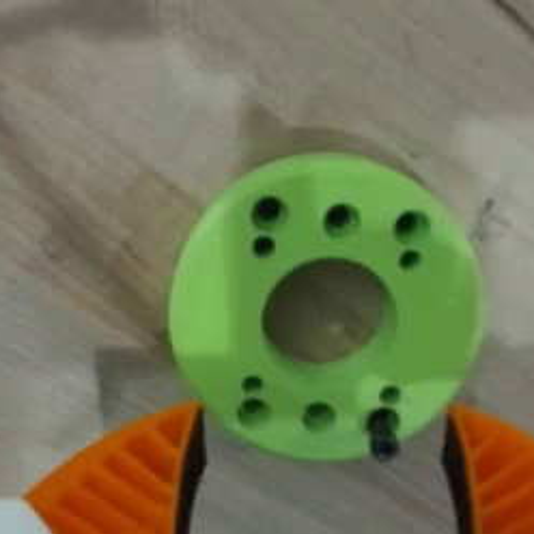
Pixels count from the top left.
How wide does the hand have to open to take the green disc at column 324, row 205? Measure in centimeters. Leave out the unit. 8.4
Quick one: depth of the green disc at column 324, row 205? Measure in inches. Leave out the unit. 8.0
